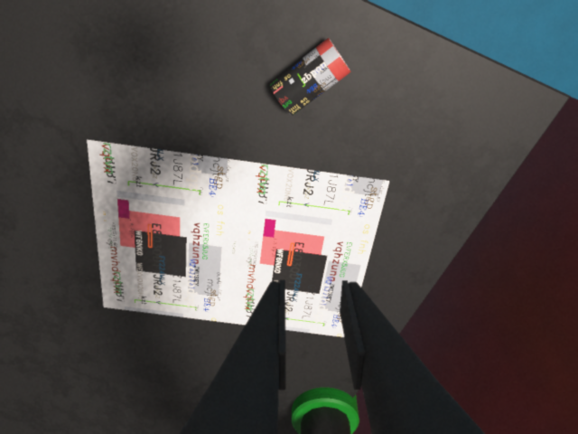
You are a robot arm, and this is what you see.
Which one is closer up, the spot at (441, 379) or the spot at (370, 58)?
The spot at (370, 58).
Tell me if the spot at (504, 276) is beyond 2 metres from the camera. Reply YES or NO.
NO.
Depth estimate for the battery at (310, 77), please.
0.344 metres.
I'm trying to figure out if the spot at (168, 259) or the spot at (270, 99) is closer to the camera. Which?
The spot at (270, 99).
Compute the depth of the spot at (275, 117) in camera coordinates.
0.394 metres.
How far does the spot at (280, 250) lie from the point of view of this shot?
0.463 metres.
